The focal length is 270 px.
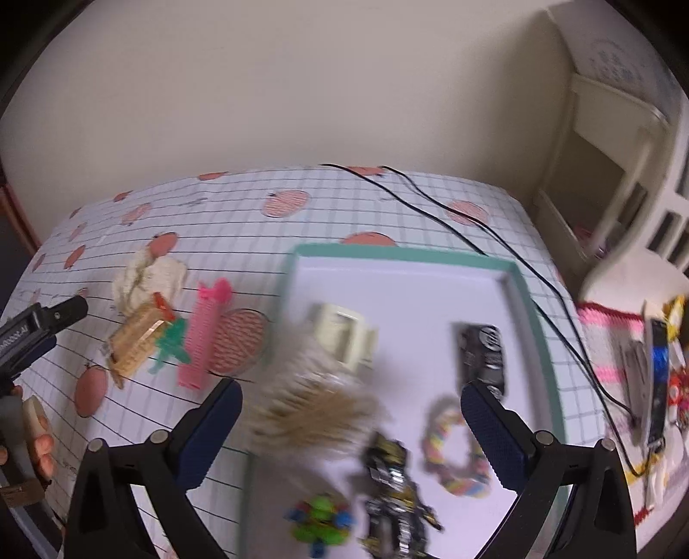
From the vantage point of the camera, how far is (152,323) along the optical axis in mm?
197

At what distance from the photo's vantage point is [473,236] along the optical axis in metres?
0.308

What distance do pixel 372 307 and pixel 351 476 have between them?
144 mm

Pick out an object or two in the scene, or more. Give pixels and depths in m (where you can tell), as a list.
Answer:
- toy car [485, 357]: 0.178 m
- tray [529, 311]: 0.211 m
- rainbow hair tie [457, 452]

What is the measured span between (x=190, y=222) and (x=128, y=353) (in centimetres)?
22.8

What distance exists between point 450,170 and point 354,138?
0.611ft

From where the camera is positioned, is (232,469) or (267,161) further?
(267,161)

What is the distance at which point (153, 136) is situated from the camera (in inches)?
14.37

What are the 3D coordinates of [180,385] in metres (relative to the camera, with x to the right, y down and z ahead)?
(-0.138, 0.067, 0.177)

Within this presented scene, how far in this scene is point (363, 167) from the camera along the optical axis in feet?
1.340

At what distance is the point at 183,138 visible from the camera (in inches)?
15.02

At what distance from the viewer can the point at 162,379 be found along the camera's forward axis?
19.3 cm

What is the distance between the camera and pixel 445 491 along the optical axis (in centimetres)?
14.5

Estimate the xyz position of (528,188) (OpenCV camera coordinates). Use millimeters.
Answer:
(368, -238, 417)

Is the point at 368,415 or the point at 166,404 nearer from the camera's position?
the point at 368,415

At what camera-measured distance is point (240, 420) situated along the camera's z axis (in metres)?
0.179

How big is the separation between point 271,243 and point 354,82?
30.4 centimetres

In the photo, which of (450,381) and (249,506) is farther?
(450,381)
